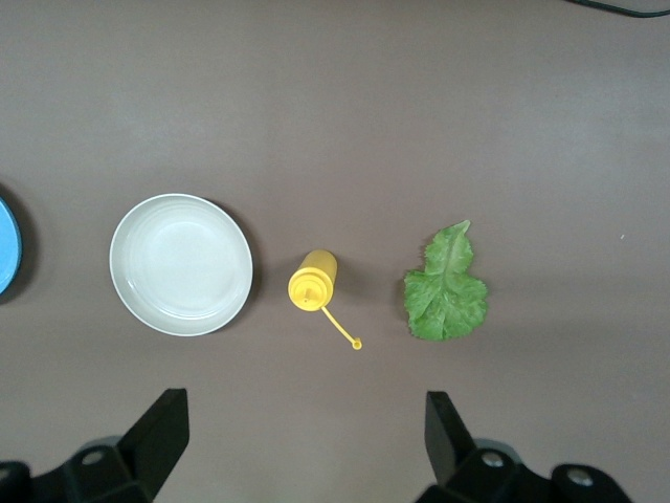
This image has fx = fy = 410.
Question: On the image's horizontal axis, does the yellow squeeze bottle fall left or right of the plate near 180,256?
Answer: Right.

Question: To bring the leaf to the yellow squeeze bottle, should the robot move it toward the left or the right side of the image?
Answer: Left.

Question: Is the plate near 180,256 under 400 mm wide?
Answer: Yes.

